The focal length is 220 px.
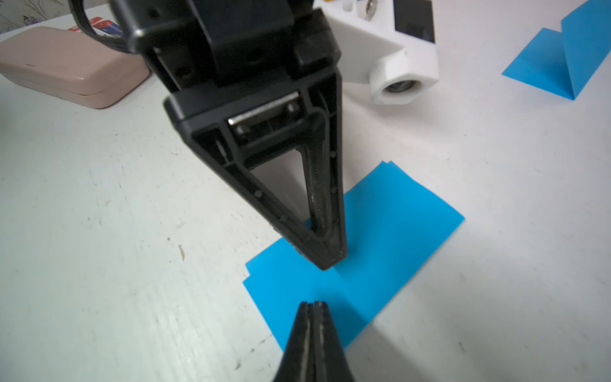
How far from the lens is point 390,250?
124 mm

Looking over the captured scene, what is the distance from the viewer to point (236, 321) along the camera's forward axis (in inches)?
4.36

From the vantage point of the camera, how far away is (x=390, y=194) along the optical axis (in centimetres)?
14.3

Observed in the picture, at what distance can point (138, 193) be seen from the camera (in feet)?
0.51

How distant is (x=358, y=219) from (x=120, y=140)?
8.11 inches

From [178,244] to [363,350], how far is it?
4.59 inches

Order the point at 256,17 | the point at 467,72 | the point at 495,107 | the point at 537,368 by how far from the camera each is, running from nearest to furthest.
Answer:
the point at 256,17 < the point at 537,368 < the point at 495,107 < the point at 467,72

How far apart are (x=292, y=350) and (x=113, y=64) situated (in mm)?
270

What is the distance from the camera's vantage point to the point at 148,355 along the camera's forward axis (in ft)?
0.35

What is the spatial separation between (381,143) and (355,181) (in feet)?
0.14

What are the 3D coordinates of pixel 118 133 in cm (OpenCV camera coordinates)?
(-16.4, -4.7, 19.2)

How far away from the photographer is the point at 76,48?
0.714 ft

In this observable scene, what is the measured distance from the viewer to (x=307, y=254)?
0.10 meters

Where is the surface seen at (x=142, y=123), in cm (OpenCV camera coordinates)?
(-14.6, -5.6, 19.6)

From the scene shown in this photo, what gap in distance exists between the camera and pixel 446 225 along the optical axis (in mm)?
129

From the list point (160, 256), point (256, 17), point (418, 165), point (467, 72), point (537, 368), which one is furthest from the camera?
point (467, 72)

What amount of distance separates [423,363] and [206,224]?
0.442 ft

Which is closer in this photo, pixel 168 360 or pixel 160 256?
pixel 168 360

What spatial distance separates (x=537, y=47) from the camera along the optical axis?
0.22 meters

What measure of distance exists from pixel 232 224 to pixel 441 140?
0.16m

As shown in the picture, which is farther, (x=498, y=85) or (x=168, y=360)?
(x=498, y=85)

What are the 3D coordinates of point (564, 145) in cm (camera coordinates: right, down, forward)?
(19.0, -3.1, 15.5)

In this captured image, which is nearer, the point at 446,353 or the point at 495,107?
the point at 446,353
